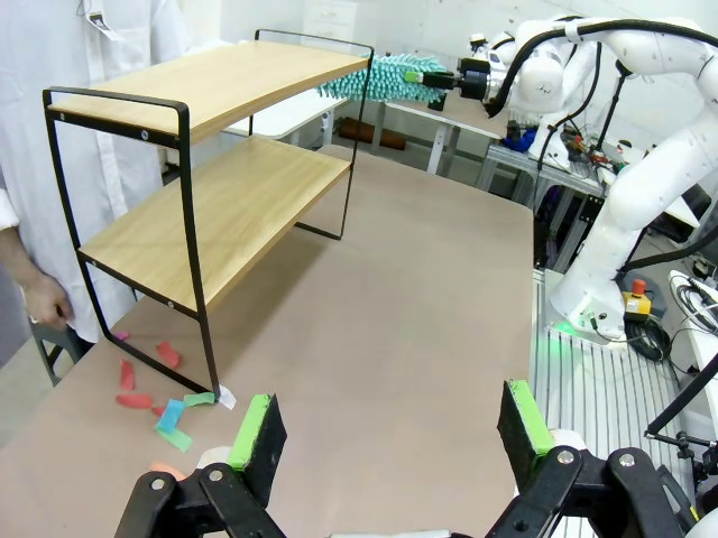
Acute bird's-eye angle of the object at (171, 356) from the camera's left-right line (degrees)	36
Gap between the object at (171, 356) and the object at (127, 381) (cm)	4.4
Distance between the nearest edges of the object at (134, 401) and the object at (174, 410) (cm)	2.1
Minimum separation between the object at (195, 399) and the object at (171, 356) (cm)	5.3
